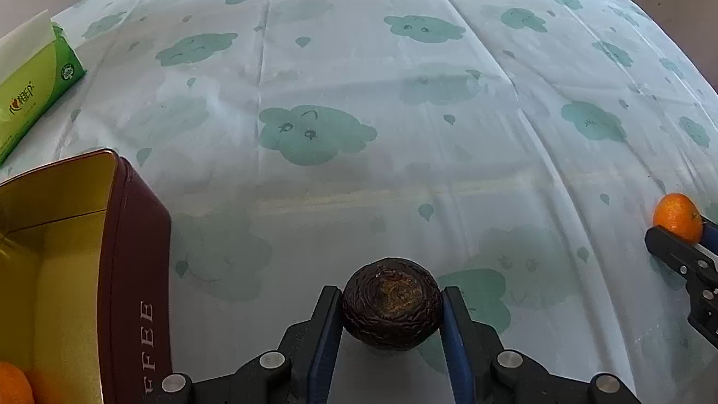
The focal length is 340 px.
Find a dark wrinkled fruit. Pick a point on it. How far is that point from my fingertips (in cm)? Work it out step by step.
Where the fingertips would meet: at (390, 298), depth ≈ 13.1 cm
Dark wrinkled fruit: at (392, 309), depth ≈ 10.3 cm
Forward = object depth − fingertip depth = 10.3 − 13.1 = -2.8 cm
Right of the fingertips ≈ 0.1 cm
Down from the fingertips ≈ -0.3 cm
Total distance = √(forward² + right² + down²) = √((-2.8)² + 0.1² + (-0.3)²) = 2.8 cm
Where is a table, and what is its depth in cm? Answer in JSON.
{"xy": [393, 56], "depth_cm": 22.3}
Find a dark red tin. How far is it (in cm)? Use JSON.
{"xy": [121, 275], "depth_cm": 9.1}
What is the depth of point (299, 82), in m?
0.200
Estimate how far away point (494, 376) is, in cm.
7.0
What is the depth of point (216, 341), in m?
0.123
